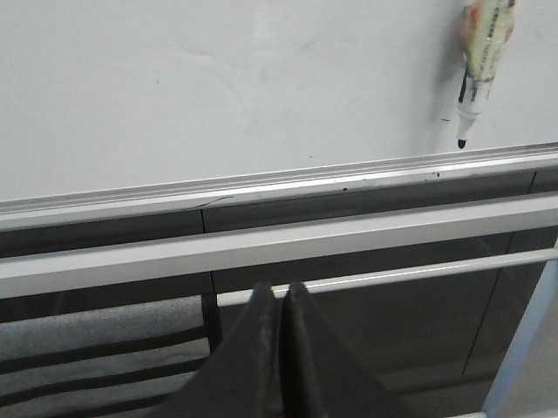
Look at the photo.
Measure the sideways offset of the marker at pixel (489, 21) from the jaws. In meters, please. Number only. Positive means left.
-0.106
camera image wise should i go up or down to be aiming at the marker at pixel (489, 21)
up
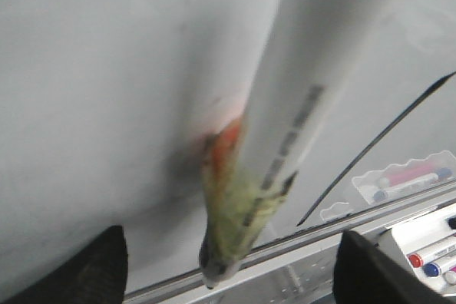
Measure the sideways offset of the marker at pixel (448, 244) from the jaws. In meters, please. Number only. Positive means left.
-0.261
